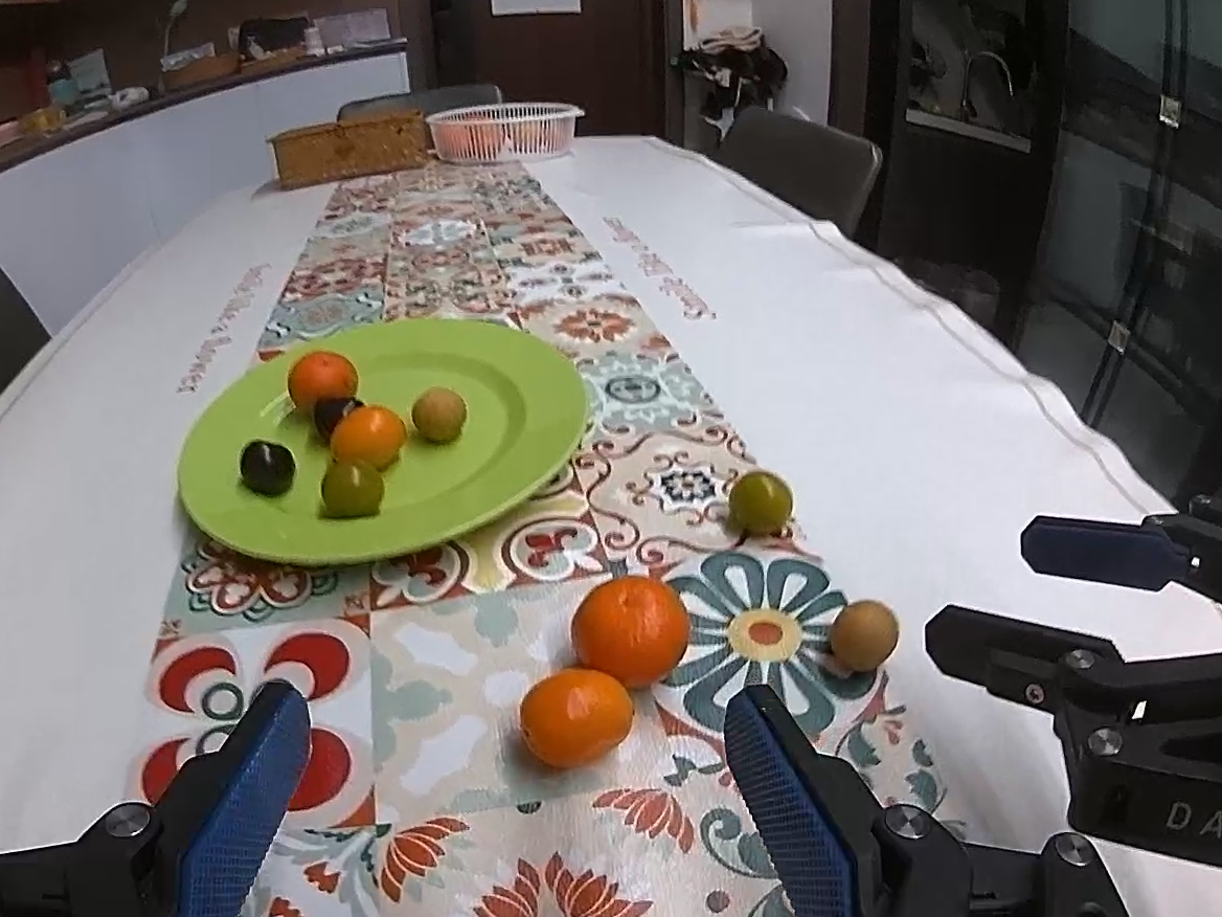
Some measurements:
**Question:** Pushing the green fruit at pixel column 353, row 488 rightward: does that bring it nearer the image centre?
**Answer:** yes

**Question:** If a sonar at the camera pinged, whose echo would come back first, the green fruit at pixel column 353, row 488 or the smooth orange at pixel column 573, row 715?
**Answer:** the smooth orange

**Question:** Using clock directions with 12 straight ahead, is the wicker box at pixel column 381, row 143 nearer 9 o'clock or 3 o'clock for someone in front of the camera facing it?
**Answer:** 3 o'clock

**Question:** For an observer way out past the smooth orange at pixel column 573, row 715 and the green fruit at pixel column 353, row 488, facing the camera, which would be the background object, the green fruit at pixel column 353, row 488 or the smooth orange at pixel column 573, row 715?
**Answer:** the smooth orange

